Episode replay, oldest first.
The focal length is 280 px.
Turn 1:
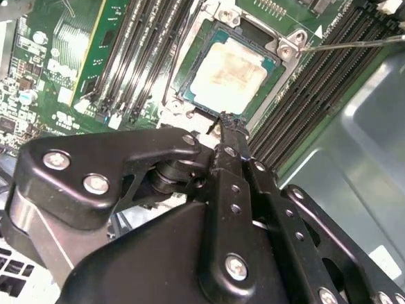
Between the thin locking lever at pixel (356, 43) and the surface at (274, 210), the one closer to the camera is the surface at (274, 210).
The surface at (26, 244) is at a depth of 0.07 metres.
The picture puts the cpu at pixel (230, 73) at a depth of 0.18 metres.
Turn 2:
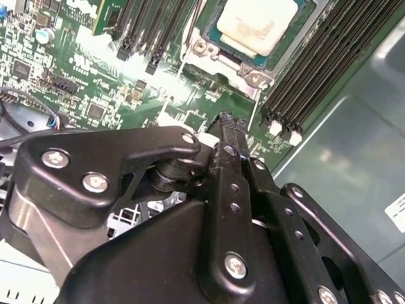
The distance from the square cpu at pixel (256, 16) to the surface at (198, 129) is 0.10 metres.
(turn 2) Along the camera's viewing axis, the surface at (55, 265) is 0.06 metres out.
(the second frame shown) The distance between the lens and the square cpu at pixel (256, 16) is 0.18 metres.
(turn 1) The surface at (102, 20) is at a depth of 0.15 metres.
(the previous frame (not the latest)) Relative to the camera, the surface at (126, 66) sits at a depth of 0.19 metres.
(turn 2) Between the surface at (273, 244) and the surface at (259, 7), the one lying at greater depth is the surface at (259, 7).
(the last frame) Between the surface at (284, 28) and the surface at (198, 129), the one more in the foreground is the surface at (284, 28).
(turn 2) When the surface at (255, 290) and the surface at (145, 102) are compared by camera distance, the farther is the surface at (145, 102).
